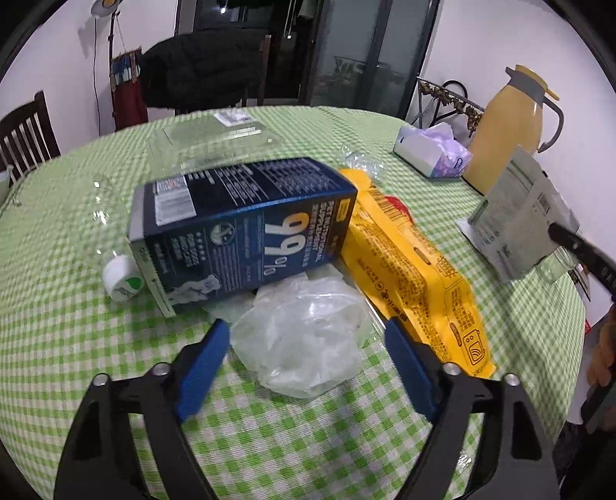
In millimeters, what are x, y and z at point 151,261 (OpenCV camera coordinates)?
(-73, 1, 95)

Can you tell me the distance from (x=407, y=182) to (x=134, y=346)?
1.200 ft

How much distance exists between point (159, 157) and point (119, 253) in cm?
9.4

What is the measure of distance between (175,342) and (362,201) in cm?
17.3

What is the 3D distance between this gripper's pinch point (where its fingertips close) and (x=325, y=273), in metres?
0.06

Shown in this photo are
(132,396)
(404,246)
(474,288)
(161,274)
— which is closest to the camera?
(132,396)

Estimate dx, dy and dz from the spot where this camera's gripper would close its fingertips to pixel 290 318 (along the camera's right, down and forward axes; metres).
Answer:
(-0.008, -0.004, -0.005)

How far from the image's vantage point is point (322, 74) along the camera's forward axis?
154.7 centimetres

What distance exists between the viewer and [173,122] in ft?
1.21

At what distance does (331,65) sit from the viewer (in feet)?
4.89

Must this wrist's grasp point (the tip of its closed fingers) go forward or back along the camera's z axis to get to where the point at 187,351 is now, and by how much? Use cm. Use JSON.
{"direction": "back", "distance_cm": 5.0}

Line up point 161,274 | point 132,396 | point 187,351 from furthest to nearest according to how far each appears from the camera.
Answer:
point 161,274, point 187,351, point 132,396

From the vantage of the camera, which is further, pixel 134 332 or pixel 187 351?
pixel 134 332

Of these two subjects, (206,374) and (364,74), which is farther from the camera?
(364,74)

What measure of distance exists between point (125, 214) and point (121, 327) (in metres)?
0.13

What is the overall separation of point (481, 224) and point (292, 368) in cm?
28.2

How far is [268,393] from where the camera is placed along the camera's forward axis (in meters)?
0.12

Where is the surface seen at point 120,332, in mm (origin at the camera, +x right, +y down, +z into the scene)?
(-129, 50, 122)

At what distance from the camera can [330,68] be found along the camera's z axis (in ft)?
4.97

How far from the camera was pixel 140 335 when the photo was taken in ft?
0.41

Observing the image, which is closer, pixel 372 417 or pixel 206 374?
pixel 206 374

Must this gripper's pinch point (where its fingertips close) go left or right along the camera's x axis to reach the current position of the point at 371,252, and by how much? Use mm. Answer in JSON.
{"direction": "right", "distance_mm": 46}

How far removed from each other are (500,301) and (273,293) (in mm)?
241

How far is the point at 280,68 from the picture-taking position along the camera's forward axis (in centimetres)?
243.4

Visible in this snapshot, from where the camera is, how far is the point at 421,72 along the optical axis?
164.8cm

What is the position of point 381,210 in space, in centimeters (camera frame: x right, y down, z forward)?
(6.3, -4.1, 18.5)

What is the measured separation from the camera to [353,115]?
0.51 metres
